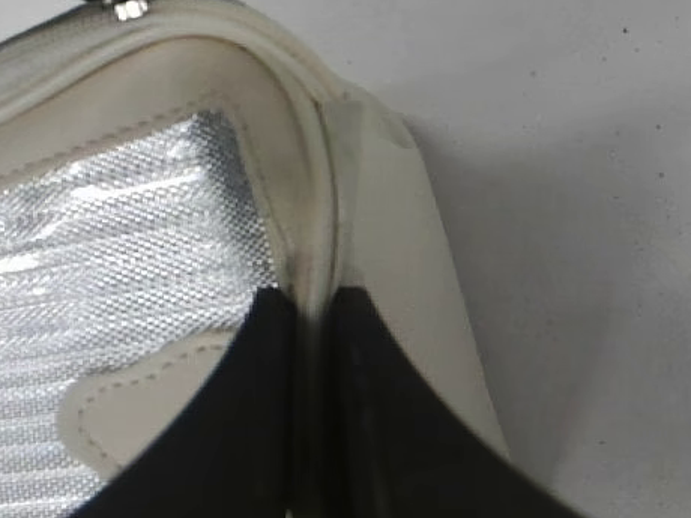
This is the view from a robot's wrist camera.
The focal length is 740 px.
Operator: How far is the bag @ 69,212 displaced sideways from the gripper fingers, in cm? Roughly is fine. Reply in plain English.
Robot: Relative to the jaws, the side-to-side position of the bag @ 69,212 is 5 centimetres left.
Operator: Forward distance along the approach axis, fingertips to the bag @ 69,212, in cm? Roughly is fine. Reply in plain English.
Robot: Along where the gripper points, the separation between its tips and the bag @ 69,212 is 4 centimetres.
